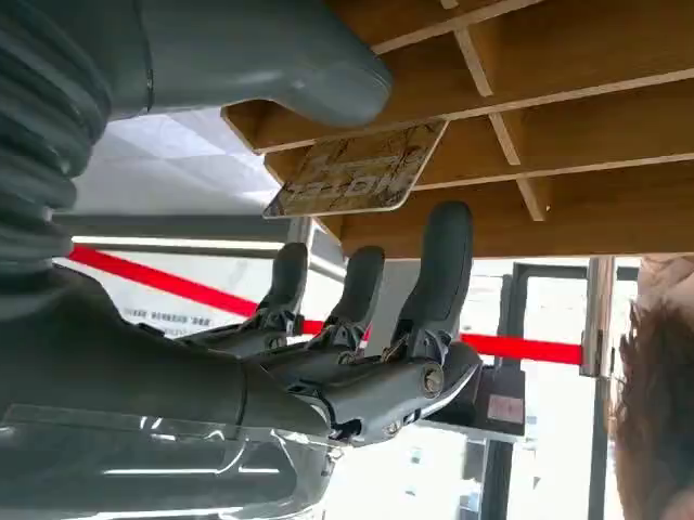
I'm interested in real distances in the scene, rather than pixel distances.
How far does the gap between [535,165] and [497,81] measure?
0.033 meters

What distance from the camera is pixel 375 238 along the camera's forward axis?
0.229 metres

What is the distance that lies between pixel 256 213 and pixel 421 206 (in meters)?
3.413

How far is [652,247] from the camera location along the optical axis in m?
0.154

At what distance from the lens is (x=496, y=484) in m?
2.982

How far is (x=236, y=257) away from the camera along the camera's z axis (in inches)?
140.97

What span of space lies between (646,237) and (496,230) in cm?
5.7

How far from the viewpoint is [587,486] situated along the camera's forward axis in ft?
9.083

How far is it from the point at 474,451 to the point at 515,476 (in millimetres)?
305

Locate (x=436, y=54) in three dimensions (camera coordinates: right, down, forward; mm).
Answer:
(28, -63, 141)

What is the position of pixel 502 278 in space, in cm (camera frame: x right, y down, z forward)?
(112.9, 13.7, 330.6)

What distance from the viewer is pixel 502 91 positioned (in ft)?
0.410

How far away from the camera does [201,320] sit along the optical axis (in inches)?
136.89

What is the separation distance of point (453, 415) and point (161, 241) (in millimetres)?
3468

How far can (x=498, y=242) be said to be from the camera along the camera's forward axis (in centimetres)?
19.1

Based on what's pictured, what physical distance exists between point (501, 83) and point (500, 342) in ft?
3.385

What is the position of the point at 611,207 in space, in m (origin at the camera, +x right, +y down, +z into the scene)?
(0.099, -0.020, 0.166)

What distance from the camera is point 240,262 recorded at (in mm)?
3551
